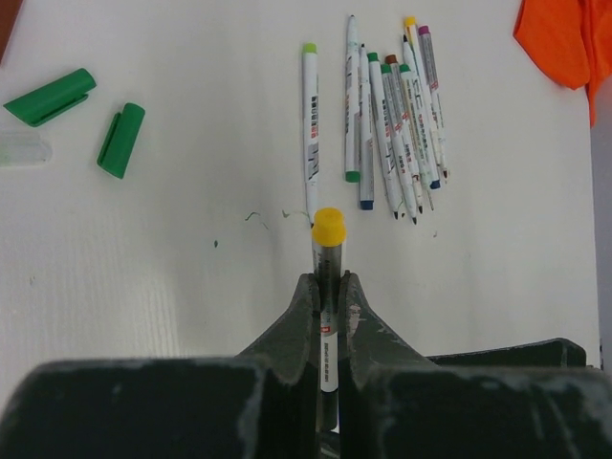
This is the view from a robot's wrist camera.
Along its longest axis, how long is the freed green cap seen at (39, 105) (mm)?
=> 41 millimeters.
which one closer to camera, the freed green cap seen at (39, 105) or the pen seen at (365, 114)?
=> The freed green cap.
